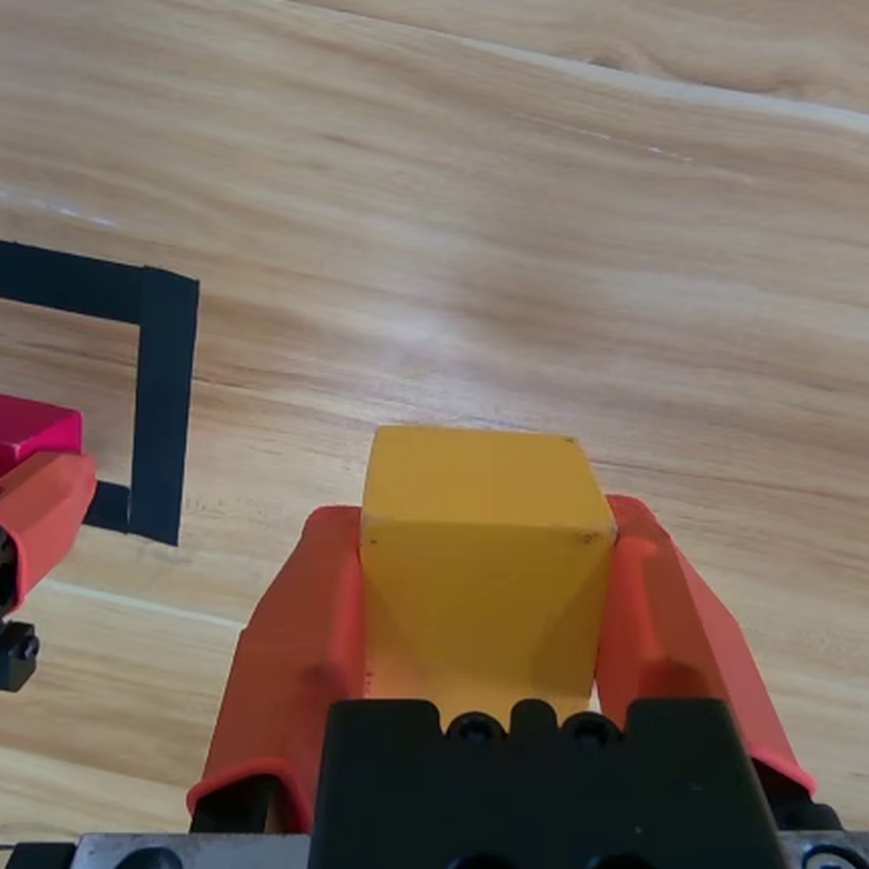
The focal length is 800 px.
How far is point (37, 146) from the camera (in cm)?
25.6
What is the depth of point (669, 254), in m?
0.250
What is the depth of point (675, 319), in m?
0.257
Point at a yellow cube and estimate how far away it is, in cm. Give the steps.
Pixel: (487, 525)
Edge pixels: (365, 571), (605, 585)
Apparent span = √((605 − 365)² + (585 − 571)²) = 240 px
True span ≈ 3.9 cm
Distance = focal length × true span / apparent span = 800 × 3.9 / 240 = 13.0 cm
